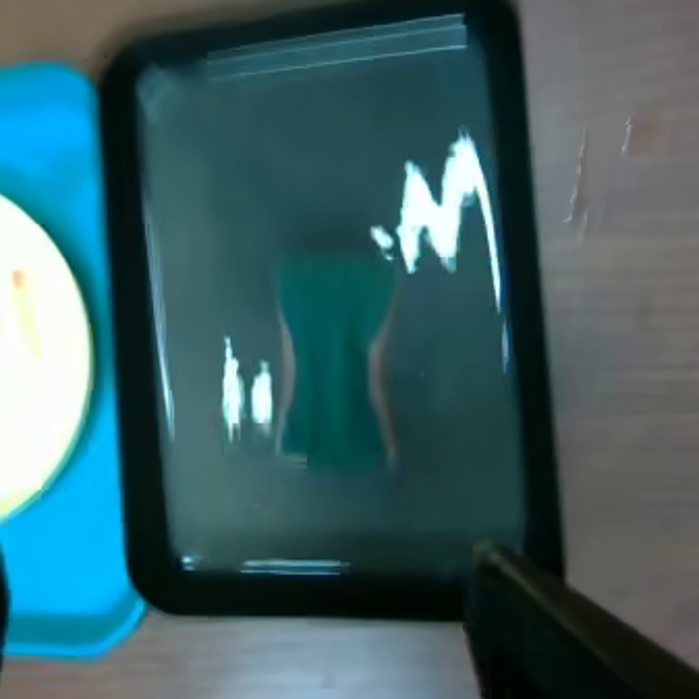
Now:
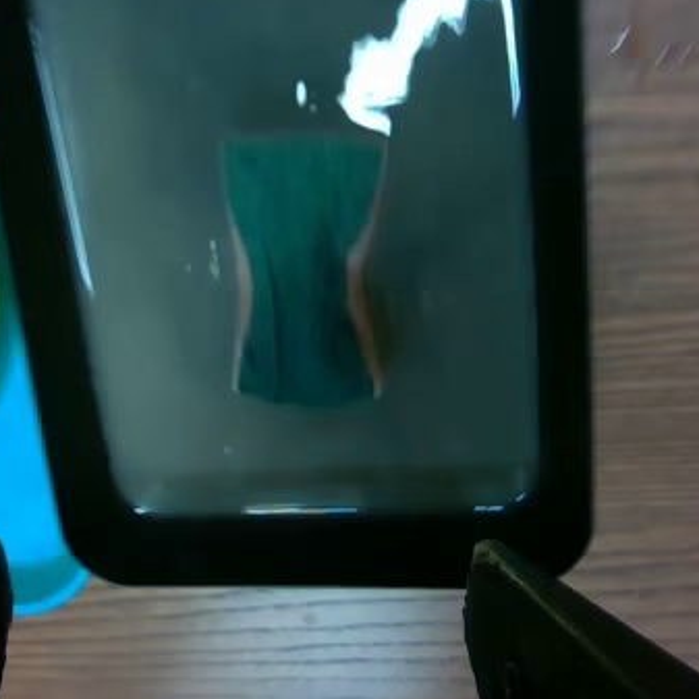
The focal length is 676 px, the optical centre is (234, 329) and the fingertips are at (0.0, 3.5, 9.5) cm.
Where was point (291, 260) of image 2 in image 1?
[328, 347]
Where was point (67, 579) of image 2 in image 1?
[121, 624]
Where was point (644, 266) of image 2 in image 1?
[599, 378]
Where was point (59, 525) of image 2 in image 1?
[125, 560]
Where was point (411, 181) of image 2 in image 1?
[416, 299]
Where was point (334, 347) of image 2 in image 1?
[358, 420]
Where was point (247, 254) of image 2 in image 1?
[294, 342]
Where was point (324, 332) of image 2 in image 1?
[351, 407]
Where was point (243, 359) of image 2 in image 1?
[285, 429]
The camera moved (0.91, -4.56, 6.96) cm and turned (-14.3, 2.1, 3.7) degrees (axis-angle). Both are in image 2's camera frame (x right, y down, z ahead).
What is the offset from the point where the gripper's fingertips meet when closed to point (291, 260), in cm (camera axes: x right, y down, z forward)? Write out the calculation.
In image 1: (328, 347)
Lens distortion: small
Corrected for the turn = (328, 347) rotated by (14.3, -2.1, -3.7) degrees = (300, 171)
Parallax in y = 171 - 260 = -89 px
Pixels from centre = 171 - 329 = -158 px
Depth = (focal length * move down - pixels from centre * move ahead) / parallax = (676 * (-4.56) - (-158) * 6.96) / (-89) = (-3082.56 - (-1099.68)) / (-89) = -1982.88 / (-89) = 22.3 cm
Right of the camera = (x - centre x) * depth / focal length = (291 - 234) * 22.3 / 676 = 1.9 cm
Down from the camera = (y - centre y) * depth / focal length = (260 - 329) * 22.3 / 676 = -2.3 cm
From the fingertips = (right, down, depth) - fingertips = (1.9, -2.3, 22.3) - (0.0, 3.5, 9.5) = (1.9, -5.8, 12.8) cm
If I closed now, would that point be between the fingertips? no
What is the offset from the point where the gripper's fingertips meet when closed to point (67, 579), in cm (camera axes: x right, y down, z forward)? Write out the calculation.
In image 1: (121, 624)
Lens distortion: small
Corrected for the turn = (121, 624) rotated by (14.3, -2.1, -3.7) degrees = (117, 447)
Parallax in y = 447 - 579 = -132 px
Pixels from centre = 447 - 329 = 118 px
Depth = (focal length * move down - pixels from centre * move ahead) / parallax = (676 * (-4.56) - 118 * 6.96) / (-132) = (-3082.56 - 821.28) / (-132) = -3903.84 / (-132) = 29.6 cm
Right of the camera = (x - centre x) * depth / focal length = (67 - 234) * 29.6 / 676 = -7.3 cm
Down from the camera = (y - centre y) * depth / focal length = (579 - 329) * 29.6 / 676 = 10.9 cm
From the fingertips = (right, down, depth) - fingertips = (-7.3, 10.9, 29.6) - (0.0, 3.5, 9.5) = (-7.3, 7.4, 20.1) cm
If I closed now, would that point be between the fingertips? no
